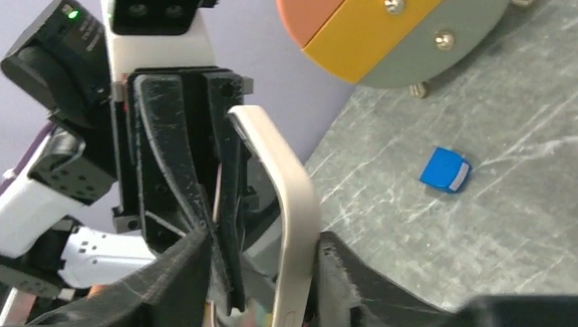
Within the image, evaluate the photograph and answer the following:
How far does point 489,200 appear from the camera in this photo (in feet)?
1.374

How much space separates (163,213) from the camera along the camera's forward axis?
236 millimetres

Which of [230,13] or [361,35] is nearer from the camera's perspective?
[361,35]

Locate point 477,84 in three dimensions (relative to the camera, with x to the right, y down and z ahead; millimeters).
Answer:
(214, -89, 503)

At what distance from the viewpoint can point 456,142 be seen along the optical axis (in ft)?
1.614

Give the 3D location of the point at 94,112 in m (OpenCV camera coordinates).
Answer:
(-0.142, -0.037, 0.316)

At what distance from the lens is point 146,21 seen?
0.734ft

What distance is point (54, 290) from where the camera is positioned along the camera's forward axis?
50.2cm

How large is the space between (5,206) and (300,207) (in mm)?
392

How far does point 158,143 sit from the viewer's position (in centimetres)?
21.5

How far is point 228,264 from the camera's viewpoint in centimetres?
20.6

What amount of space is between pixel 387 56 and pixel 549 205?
0.241m

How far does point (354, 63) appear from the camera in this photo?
0.522 m

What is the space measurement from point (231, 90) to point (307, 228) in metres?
0.124

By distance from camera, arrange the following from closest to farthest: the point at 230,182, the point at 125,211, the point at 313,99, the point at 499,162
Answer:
the point at 230,182 → the point at 125,211 → the point at 499,162 → the point at 313,99

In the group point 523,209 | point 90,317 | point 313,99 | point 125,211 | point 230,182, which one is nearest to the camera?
point 90,317

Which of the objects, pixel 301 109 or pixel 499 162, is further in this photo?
pixel 301 109

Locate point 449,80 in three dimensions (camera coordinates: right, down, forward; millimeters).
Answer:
(199, -102, 549)

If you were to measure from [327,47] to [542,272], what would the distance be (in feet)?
1.035

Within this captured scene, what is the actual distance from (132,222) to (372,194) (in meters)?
0.385

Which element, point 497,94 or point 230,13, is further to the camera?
point 230,13

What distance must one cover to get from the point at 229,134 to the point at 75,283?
0.395 metres

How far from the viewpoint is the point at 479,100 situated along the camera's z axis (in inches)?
19.29
